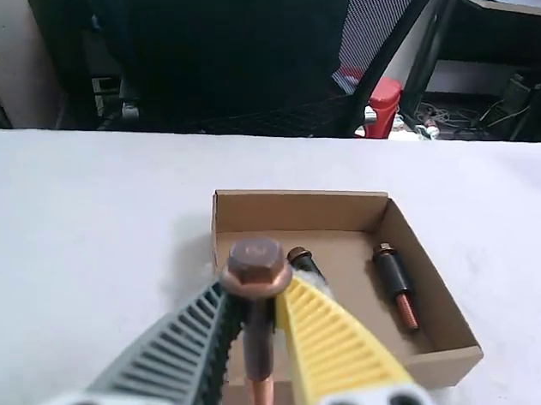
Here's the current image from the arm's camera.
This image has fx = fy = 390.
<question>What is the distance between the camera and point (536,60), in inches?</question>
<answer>~67.4 in</answer>
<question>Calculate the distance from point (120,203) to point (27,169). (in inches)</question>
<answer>~4.1 in</answer>
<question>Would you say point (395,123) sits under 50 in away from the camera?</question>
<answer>nope</answer>
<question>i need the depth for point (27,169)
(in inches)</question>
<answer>~14.6 in</answer>
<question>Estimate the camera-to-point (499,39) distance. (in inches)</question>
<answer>~64.9 in</answer>
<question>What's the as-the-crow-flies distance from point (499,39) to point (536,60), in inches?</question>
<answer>~8.8 in</answer>
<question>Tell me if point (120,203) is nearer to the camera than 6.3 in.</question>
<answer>nope</answer>
